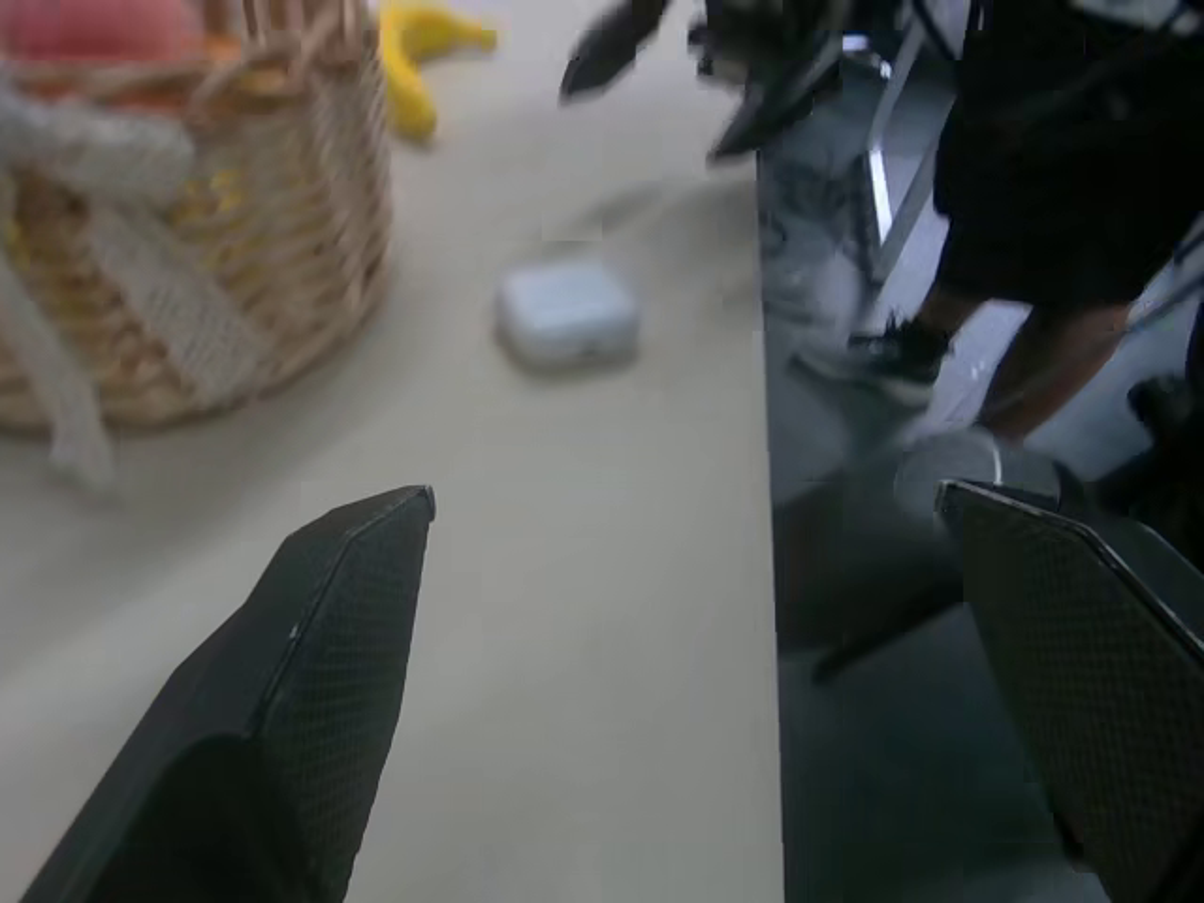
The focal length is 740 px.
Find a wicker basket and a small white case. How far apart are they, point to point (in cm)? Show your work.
Wicker basket: pixel (194, 205), depth ≈ 18.1 cm
Small white case: pixel (567, 315), depth ≈ 29.2 cm
Gap across the image ≈ 8.8 cm
Depth gap = 29.2 - 18.1 = 11.1 cm
Total distance = sqrt(gap across the image^2 + depth gap^2) = sqrt(8.8^2 + 11.1^2) = 14.2 cm
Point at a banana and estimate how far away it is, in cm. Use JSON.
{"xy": [420, 32], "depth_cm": 43.9}
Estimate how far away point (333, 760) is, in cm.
6.7
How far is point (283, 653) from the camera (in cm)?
6.2
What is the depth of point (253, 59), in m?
0.174
